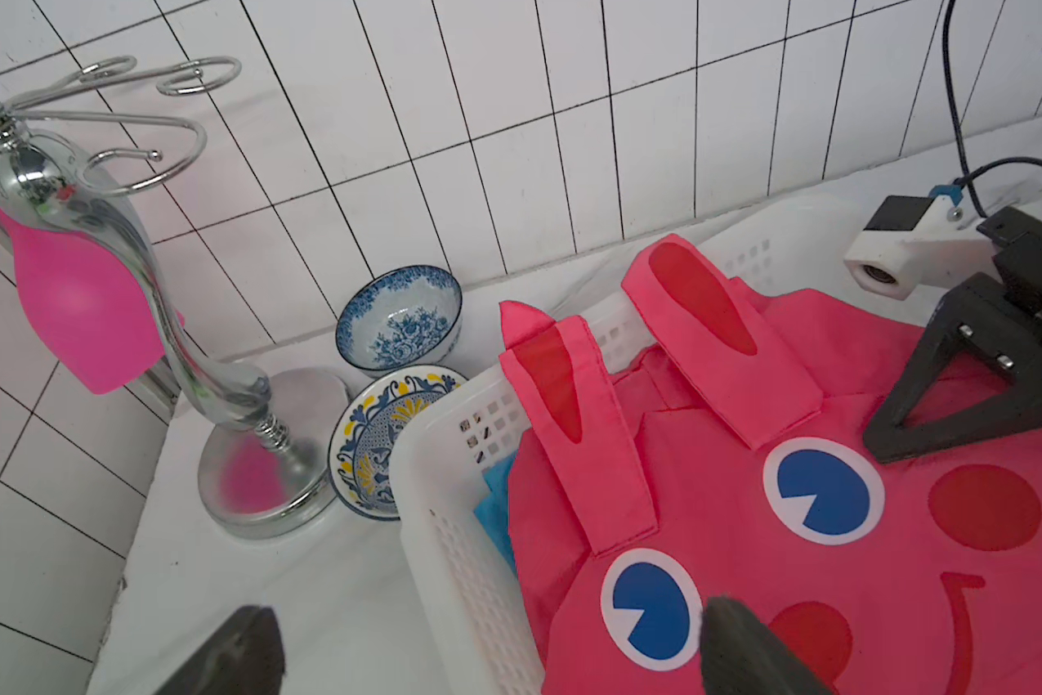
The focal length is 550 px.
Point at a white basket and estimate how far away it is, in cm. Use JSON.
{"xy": [781, 249], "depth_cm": 40.2}
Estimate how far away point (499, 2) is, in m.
0.420
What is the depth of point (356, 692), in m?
0.342
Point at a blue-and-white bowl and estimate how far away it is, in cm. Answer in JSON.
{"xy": [400, 320], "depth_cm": 55.4}
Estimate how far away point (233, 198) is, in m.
0.471
